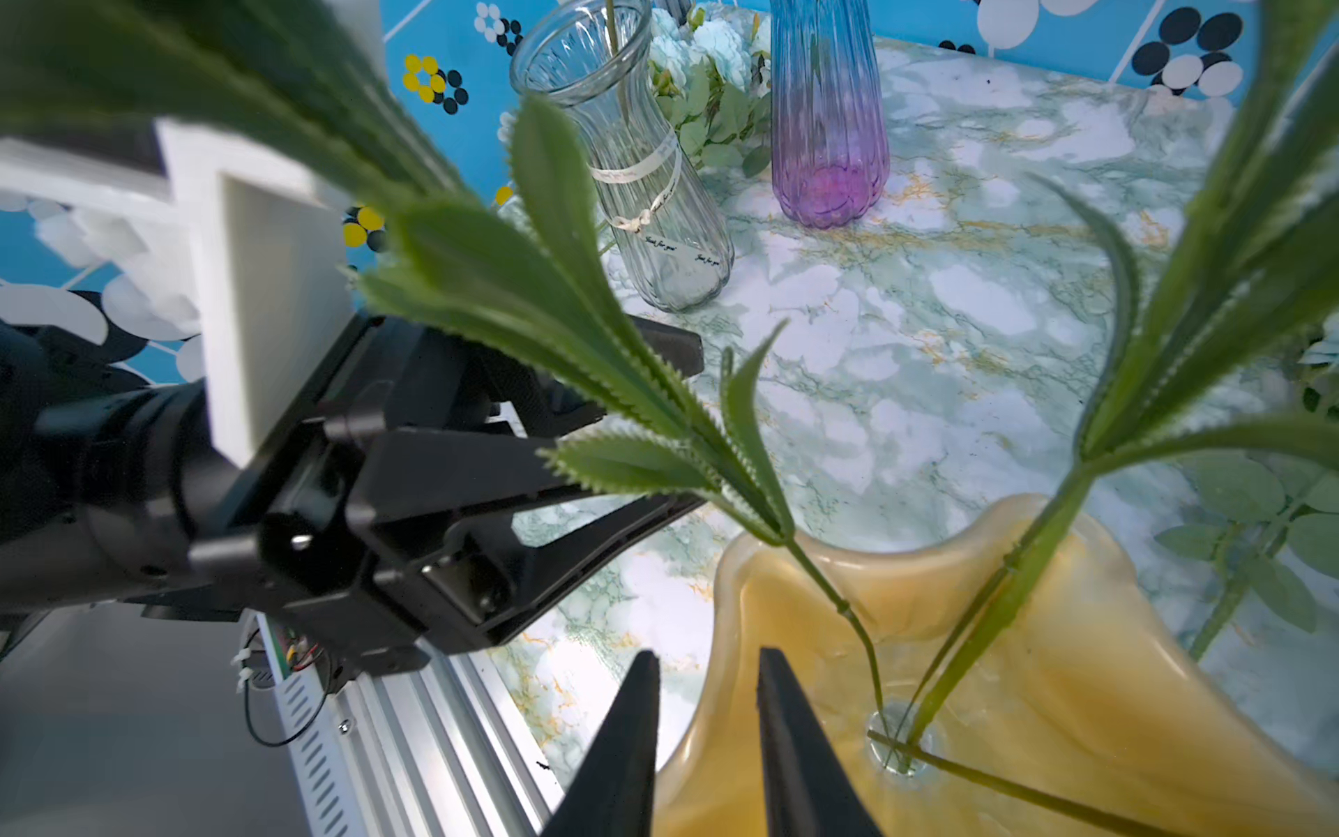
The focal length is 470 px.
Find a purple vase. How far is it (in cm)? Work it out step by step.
Location: (830, 137)
Edges: (773, 114), (881, 114)
Span in the image = 881 - 773 = 108 px
Physical span ≈ 8.8 cm
Distance from the camera = focal length × physical span / span in the image = 470 × 8.8 / 108 = 38.3 cm
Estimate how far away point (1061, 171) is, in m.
0.403
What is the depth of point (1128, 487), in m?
0.296
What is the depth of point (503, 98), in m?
0.618
